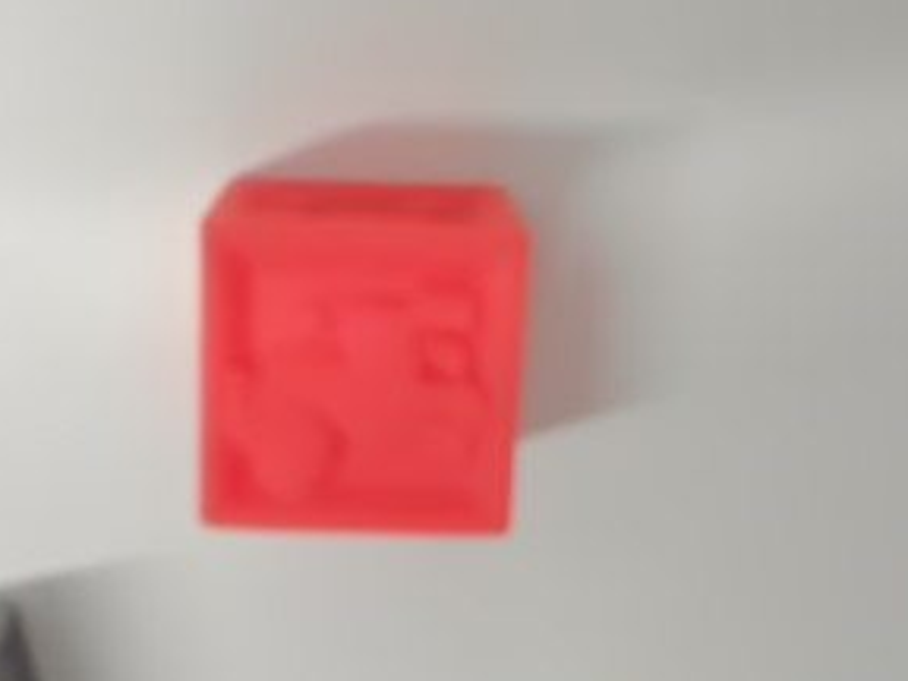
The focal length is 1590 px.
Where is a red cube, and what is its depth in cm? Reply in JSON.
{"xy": [360, 304], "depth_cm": 26.5}
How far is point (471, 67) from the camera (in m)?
0.302
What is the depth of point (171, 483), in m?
0.326
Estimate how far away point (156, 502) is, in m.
0.327
